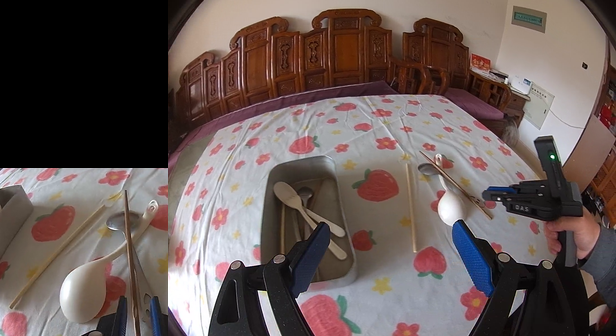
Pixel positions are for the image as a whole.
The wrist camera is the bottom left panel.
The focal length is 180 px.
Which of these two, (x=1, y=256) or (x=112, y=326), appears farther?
(x=1, y=256)

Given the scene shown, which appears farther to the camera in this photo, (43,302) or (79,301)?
(43,302)

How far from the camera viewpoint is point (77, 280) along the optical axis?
17.1 centimetres

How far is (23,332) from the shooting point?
0.608ft

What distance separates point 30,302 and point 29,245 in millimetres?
96

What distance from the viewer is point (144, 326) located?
0.466 feet

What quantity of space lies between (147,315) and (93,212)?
16.9 cm

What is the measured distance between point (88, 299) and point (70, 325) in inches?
1.49

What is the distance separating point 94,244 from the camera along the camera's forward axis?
22.1 cm

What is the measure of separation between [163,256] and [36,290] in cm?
15.5

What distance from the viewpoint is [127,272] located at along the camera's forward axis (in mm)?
181

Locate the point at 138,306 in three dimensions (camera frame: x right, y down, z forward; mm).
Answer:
(49, 51, 154)

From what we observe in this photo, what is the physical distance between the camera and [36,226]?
11.52 inches

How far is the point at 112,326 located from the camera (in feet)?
0.282

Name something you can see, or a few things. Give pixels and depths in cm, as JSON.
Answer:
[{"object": "metal spoon", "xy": [121, 221], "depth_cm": 22.7}, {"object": "brown chopstick", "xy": [131, 260], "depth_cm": 18.3}, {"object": "white ladle", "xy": [83, 292], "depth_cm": 16.2}, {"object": "pale chopstick", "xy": [58, 251], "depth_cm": 23.3}]

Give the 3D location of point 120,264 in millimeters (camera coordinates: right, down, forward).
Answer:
(40, 13, 190)

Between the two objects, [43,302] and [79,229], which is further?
[79,229]

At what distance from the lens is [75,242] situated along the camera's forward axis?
235 mm
